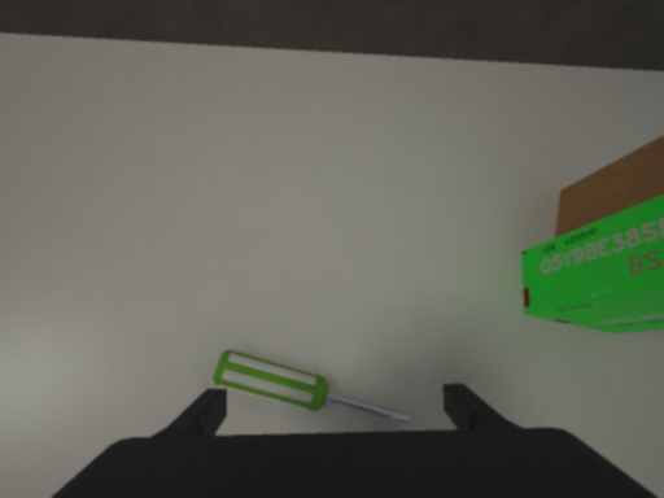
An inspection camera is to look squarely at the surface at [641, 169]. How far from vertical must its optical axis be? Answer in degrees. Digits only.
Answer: 90
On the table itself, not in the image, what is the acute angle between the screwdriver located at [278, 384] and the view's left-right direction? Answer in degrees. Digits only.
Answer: 15
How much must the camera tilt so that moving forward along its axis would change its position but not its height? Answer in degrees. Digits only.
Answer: 66
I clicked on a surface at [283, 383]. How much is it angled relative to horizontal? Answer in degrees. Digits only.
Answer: 8
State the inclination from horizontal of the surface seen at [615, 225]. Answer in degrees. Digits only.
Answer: 90
